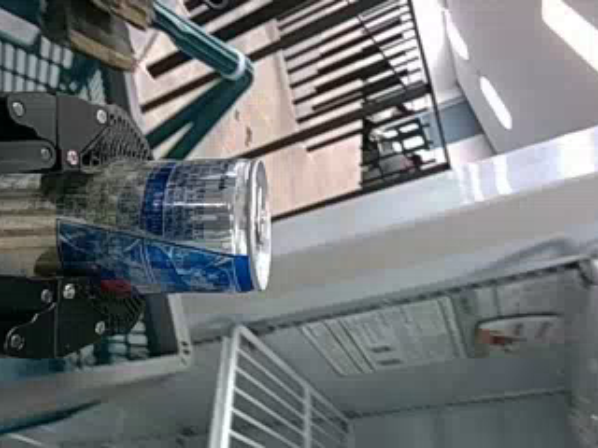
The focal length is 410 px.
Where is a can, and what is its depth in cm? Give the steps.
Location: (156, 226)
Edge pixels: (105, 167), (105, 284)
Span in pixels = 284 - 167 = 117 px
Physical span ≈ 4.4 cm
Depth = focal length × physical span / span in pixels = 410 × 4.4 / 117 = 15.4 cm
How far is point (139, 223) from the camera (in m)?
0.146
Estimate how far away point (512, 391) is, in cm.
46.6
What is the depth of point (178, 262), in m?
0.147
